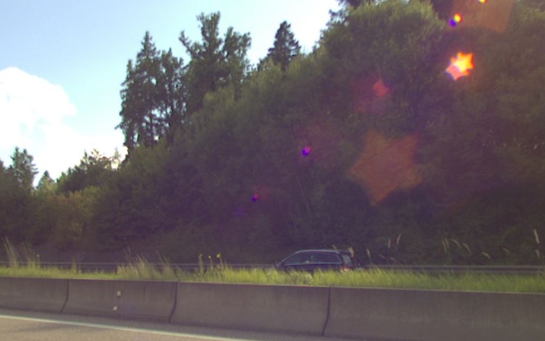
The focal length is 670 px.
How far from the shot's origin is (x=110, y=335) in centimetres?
1133

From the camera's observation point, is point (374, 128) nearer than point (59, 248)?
Yes

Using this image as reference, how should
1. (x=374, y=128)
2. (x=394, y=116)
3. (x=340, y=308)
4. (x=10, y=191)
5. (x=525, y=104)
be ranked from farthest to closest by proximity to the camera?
(x=10, y=191) > (x=374, y=128) > (x=394, y=116) > (x=525, y=104) > (x=340, y=308)

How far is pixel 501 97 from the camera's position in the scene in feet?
104

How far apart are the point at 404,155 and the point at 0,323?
79.0 feet

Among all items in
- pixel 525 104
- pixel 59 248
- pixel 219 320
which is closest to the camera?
pixel 219 320

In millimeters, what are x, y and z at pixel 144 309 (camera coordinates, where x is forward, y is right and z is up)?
(13499, -2658, -2800)

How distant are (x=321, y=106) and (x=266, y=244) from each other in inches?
361

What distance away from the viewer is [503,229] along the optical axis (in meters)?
33.7

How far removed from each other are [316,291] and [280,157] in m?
25.7

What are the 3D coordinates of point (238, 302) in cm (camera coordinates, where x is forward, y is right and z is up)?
(1222, -63, -236)

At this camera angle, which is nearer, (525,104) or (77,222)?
(525,104)

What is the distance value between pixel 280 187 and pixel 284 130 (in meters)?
3.12

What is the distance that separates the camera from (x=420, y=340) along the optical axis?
10.1 meters

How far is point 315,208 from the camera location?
1560 inches

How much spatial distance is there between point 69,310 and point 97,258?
35.3 metres

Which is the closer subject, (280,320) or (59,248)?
(280,320)

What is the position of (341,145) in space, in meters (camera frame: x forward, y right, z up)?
(33.46, 3.27, 1.16)

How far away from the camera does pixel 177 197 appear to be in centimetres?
4752

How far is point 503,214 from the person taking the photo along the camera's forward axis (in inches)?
1239

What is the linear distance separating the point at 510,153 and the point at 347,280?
20261mm

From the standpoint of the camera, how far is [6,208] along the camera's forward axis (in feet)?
189

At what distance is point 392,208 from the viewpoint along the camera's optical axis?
35477 millimetres
